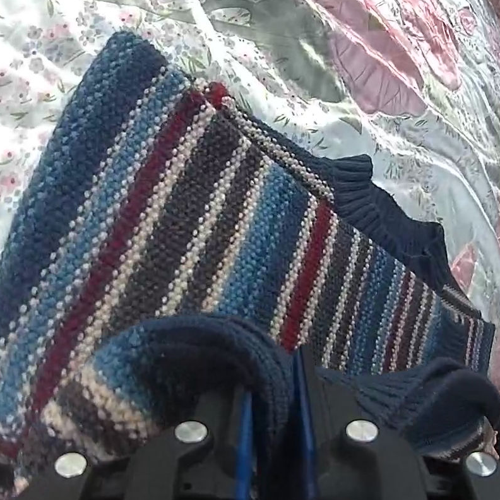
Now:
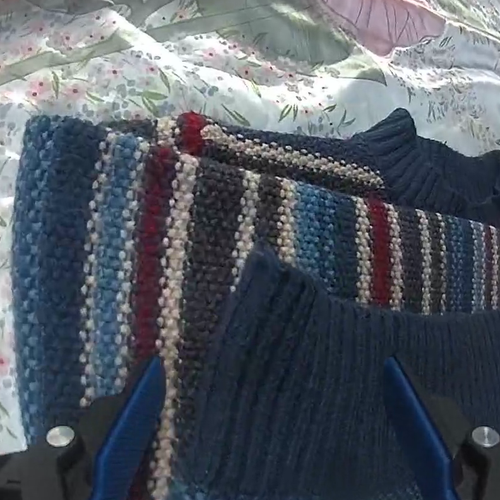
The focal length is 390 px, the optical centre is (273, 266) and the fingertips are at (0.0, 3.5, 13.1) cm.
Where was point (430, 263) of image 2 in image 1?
[353, 271]
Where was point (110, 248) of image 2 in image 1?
[138, 135]
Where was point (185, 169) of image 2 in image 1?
[206, 111]
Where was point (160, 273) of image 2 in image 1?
[162, 170]
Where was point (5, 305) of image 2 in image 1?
[36, 144]
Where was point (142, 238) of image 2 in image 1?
[160, 141]
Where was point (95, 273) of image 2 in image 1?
[121, 145]
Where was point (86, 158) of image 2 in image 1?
[149, 71]
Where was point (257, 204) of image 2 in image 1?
[242, 161]
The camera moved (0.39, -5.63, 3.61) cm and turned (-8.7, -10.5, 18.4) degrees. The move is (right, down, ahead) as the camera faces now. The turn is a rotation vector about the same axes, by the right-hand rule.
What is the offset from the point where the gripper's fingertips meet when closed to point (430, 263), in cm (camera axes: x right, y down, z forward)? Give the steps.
In image 1: (353, 271)
Lens distortion: small
Corrected for the turn = (353, 271) rotated by (8.7, 10.5, -18.4) degrees = (419, 171)
Parallax in y = 171 - 263 = -92 px
Pixels from centre = 171 - 266 = -95 px
Depth = (focal length * move down - pixels from centre * move ahead) / parallax = (390 * (-5.63) - (-95) * 3.61) / (-92) = (-2195.7 - (-342.95)) / (-92) = -1852.75 / (-92) = 20.1 cm
Right of the camera ≈ 8.6 cm
Down from the camera ≈ -0.1 cm
Offset = (right, down, depth) - fingertips = (8.6, -0.1, 20.1) - (0.0, 3.5, 13.1) = (8.6, -3.6, 7.0) cm
Would closing now pinch that exact spot? no
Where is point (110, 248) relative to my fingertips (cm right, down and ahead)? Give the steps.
In image 1: (138, 135)
Lens distortion: large, but it has little effect on this depth
Corrected for the turn = (138, 135) rotated by (8.7, 10.5, -18.4) degrees = (165, 115)
Parallax in y = 115 - 248 = -133 px
Pixels from centre = 115 - 266 = -151 px
Depth = (focal length * move down - pixels from centre * move ahead) / parallax = (390 * (-5.63) - (-151) * 3.61) / (-133) = (-2195.7 - (-545.11)) / (-133) = -1650.59 / (-133) = 12.4 cm
Right of the camera ≈ -5.6 cm
Down from the camera ≈ -0.6 cm
Offset = (right, down, depth) - fingertips = (-5.6, -0.6, 12.4) - (0.0, 3.5, 13.1) = (-5.6, -4.1, -0.7) cm
Would closing now pinch that exact spot? no
